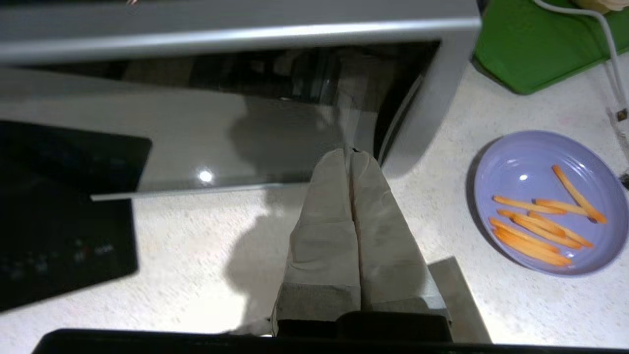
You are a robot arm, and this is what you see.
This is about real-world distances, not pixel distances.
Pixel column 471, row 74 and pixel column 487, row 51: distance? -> 4.9 centimeters.
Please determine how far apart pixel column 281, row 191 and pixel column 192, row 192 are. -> 11.6 centimeters.
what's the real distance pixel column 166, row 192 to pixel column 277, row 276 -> 18.1 centimeters.
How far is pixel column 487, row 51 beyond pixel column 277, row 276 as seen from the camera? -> 8.7 centimeters.
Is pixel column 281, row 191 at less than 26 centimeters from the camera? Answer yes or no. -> No.
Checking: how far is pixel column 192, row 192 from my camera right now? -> 41.6 centimeters.
